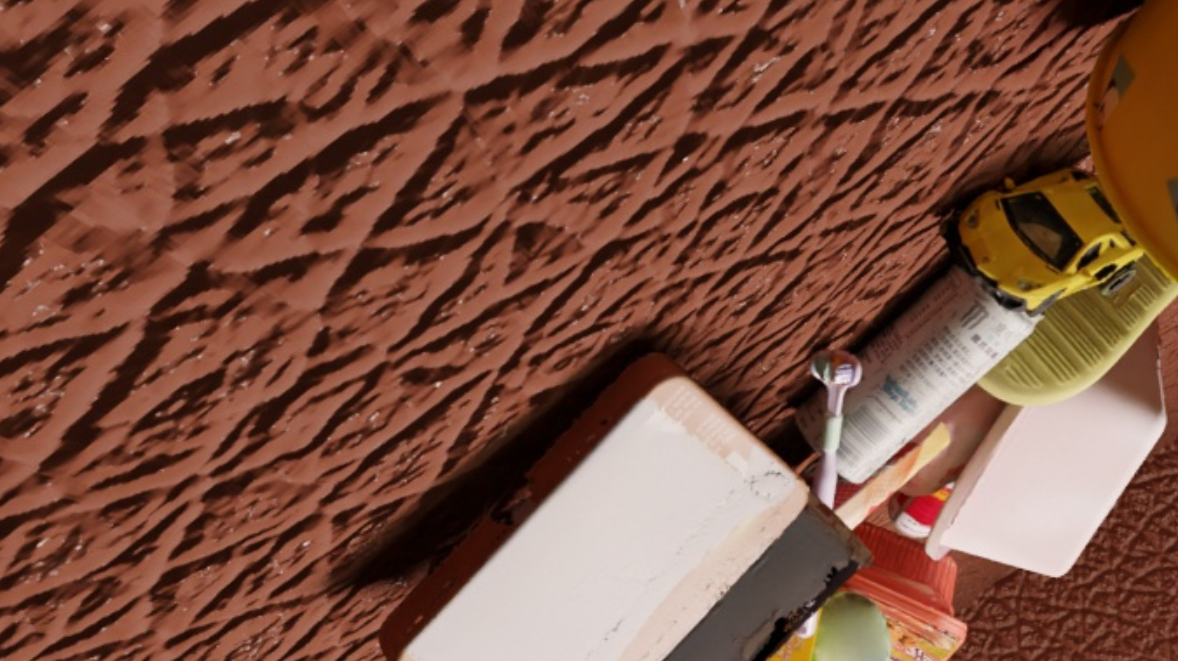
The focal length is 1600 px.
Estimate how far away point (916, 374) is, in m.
0.88
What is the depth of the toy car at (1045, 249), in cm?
84.3
